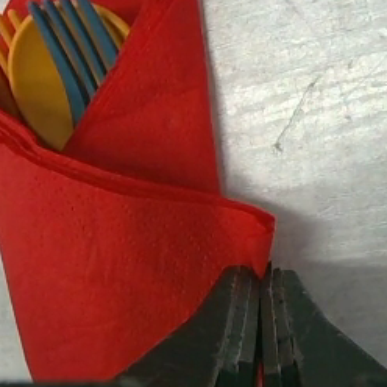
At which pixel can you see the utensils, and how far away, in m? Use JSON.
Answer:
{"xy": [52, 61], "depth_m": 0.165}

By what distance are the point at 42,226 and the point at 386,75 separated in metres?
0.097

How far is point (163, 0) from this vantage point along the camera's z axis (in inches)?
6.21

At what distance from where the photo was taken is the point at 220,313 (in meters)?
0.107

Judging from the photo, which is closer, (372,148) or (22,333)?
(372,148)

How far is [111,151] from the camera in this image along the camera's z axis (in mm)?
164

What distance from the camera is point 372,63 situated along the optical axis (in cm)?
14.1

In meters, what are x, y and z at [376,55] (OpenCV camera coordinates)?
(0.043, -0.032, 0.140)

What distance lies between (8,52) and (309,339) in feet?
0.397

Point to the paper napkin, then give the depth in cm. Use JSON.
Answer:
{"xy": [102, 245], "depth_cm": 16.4}

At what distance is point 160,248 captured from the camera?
160 millimetres

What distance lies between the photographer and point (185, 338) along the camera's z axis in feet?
0.315

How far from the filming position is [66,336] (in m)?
0.175

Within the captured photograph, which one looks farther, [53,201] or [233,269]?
[53,201]

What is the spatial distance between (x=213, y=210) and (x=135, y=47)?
4.6 centimetres

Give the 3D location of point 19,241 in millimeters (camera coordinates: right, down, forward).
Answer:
(-47, 13, 174)

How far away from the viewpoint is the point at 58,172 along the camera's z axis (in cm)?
16.4

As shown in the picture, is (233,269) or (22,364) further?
(22,364)

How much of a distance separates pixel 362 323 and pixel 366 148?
4.4 centimetres
